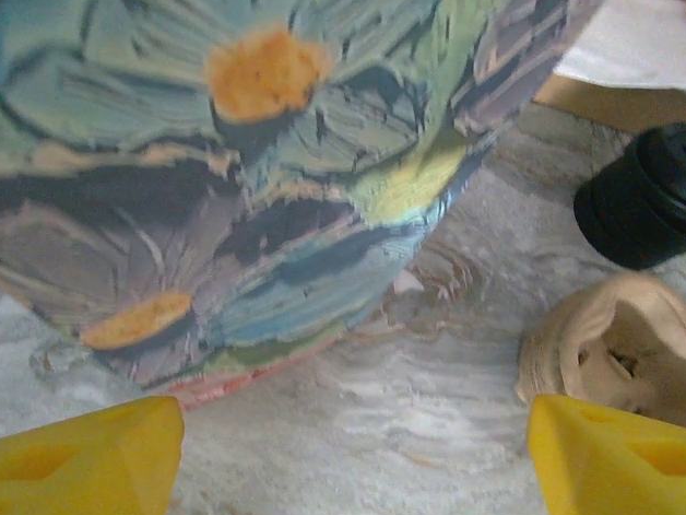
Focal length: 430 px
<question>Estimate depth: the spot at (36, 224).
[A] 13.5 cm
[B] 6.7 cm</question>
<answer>[B]</answer>
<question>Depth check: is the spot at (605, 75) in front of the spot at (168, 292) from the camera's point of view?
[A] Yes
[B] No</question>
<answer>[B]</answer>
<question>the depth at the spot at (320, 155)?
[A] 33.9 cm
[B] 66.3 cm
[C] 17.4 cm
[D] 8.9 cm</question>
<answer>[D]</answer>
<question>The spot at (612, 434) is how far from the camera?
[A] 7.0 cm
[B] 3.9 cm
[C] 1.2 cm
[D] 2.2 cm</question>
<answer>[A]</answer>
